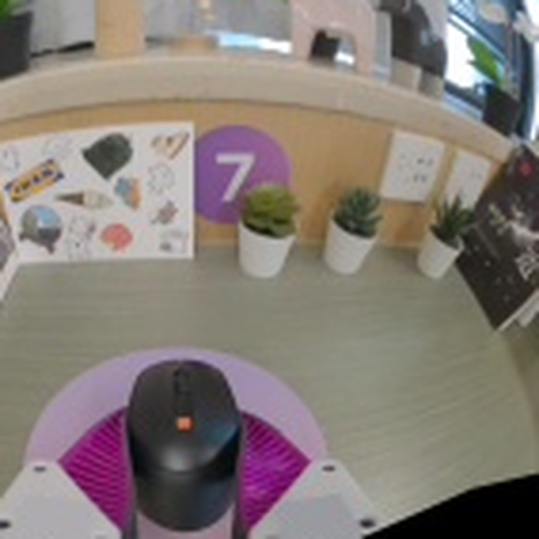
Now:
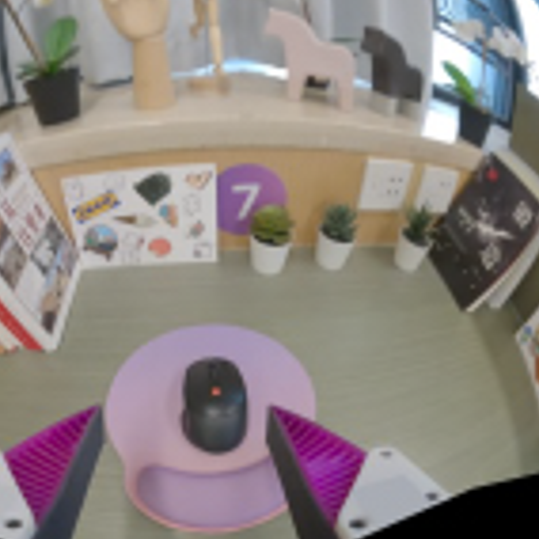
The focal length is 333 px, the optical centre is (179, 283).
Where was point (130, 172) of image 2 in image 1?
[79, 134]
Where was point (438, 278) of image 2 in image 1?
[467, 289]
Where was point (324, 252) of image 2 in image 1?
[336, 250]
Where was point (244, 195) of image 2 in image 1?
[233, 168]
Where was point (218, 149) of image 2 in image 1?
[198, 103]
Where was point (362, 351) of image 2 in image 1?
[388, 386]
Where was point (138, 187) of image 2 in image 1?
[88, 154]
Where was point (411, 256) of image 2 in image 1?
[439, 260]
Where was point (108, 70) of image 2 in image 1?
[75, 29]
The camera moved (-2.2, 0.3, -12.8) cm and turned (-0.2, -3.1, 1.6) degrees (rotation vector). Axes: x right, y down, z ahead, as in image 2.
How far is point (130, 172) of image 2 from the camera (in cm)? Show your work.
Match in image 1: (79, 134)
Lens distortion: too large to triangulate
Estimated depth ≈ 42.4 cm
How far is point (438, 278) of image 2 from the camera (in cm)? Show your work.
Match in image 1: (467, 289)
Lens distortion: too large to triangulate
Estimated depth ≈ 43.9 cm
